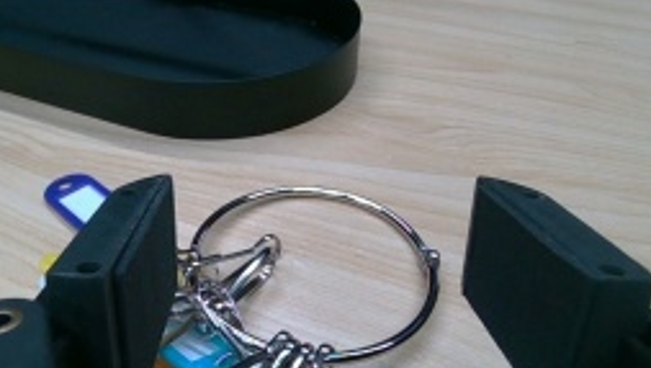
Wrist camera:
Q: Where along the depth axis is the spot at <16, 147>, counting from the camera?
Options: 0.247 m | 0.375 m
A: 0.247 m
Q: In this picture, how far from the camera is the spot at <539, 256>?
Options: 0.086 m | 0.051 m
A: 0.086 m
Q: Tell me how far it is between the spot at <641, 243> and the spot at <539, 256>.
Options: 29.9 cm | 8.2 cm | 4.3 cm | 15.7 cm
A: 15.7 cm
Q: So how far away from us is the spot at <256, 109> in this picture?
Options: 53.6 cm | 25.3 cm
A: 25.3 cm
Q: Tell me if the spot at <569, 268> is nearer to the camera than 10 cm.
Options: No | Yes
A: Yes
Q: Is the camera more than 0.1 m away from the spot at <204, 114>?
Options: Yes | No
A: Yes
